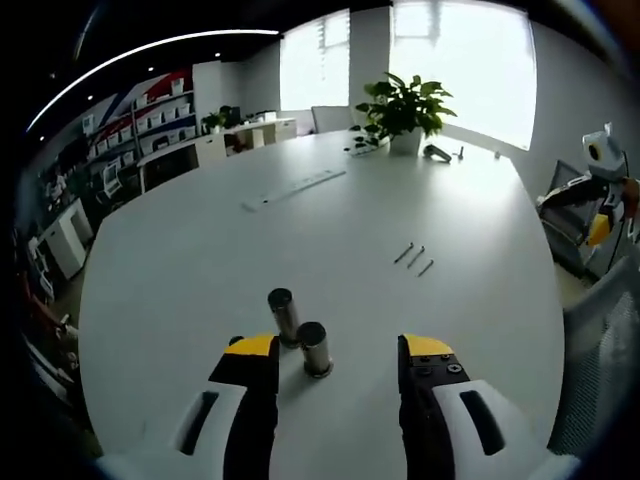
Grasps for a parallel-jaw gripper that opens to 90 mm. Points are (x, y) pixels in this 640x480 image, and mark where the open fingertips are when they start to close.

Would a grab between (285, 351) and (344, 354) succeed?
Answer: Yes

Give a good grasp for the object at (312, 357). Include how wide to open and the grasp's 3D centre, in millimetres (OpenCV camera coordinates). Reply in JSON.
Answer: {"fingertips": [[287, 356], [341, 347]], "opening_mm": 42, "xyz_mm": [-16, 81, 145]}

